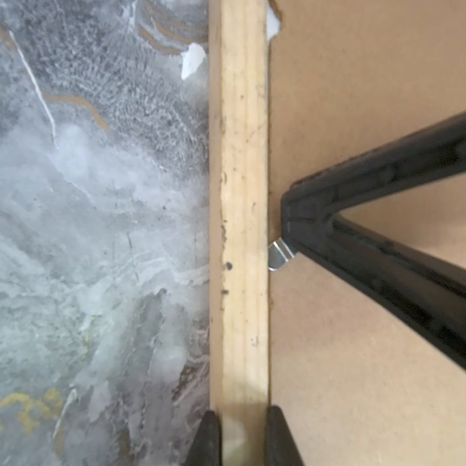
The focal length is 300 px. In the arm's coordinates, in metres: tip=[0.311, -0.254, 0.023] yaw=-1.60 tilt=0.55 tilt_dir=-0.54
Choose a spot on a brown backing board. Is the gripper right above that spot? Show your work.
Brown backing board: at (388, 57)
Spot straight below the gripper: (239, 427)
Gap right in the picture: about 0.064 m
Gap up in the picture: about 0.126 m
Picture right, in the arm's axes = (cos(yaw), sin(yaw)) = (cos(-1.60), sin(-1.60)) = (-0.029, -1.000)
Picture up, in the arm's axes = (-sin(yaw), cos(yaw)) = (1.000, -0.029)
Move = gap right * picture right + gap up * picture up = 0.064 * (-0.029, -1.000) + 0.126 * (1.000, -0.029) = (0.124, -0.068) m
Goal = tip + move = (0.311, -0.254) + (0.124, -0.068) = (0.435, -0.322) m
Length of the move = sqrt(0.124^2 + (-0.068)^2) = 0.141 m
Lined up (within 0.02 m)? 0.141 >= 0.02, so no
